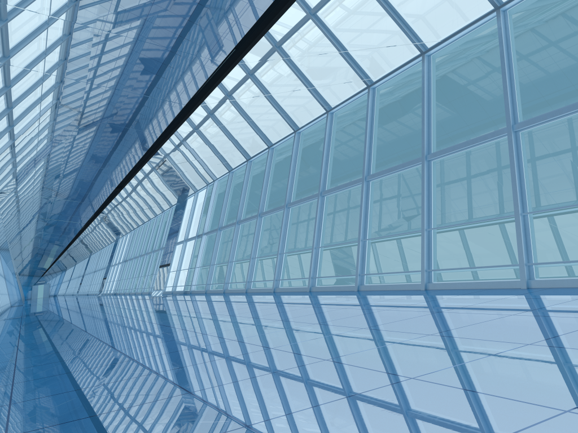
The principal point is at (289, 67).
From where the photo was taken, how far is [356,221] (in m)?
39.7

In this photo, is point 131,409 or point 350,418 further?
point 131,409

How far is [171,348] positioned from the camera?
500cm

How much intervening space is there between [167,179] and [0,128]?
7.07 metres

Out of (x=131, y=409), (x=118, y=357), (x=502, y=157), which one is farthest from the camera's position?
(x=502, y=157)

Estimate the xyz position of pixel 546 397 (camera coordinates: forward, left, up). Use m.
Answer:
(2.13, -1.15, -1.47)

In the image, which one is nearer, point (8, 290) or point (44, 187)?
point (44, 187)

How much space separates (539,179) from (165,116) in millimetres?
52216

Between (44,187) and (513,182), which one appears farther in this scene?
(44,187)

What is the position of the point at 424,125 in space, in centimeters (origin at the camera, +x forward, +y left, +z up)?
(939, -267, -114)

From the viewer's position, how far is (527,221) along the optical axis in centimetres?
679

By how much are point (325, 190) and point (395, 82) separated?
40.3m

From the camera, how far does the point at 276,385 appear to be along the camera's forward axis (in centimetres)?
293

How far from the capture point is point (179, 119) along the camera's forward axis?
32.7ft

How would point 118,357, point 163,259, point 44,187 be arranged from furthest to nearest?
point 163,259 > point 44,187 > point 118,357

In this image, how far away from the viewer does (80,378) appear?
3998 mm

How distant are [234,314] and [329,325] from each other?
328 centimetres

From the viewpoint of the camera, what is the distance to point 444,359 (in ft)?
10.0

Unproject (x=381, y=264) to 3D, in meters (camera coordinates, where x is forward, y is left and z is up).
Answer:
(39.54, -7.68, -16.27)

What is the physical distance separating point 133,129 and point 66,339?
4010 millimetres

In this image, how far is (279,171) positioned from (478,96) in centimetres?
2696

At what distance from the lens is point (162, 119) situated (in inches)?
374

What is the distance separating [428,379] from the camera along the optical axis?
264cm
